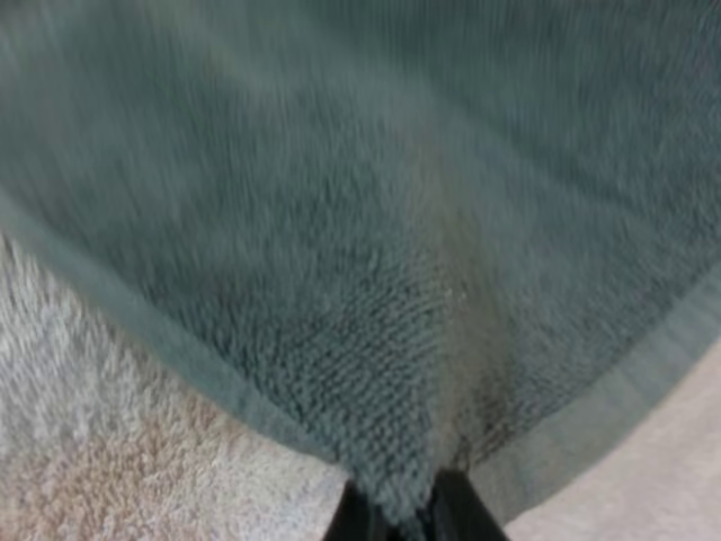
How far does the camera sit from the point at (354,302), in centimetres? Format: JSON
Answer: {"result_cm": 14.0}
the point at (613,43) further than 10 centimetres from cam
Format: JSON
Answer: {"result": true}
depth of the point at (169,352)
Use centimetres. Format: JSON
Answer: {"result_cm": 13.8}
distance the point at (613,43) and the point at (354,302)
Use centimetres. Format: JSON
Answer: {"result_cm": 9.6}
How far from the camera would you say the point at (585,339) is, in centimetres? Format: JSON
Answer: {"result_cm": 15.1}
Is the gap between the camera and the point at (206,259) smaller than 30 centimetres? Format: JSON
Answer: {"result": true}
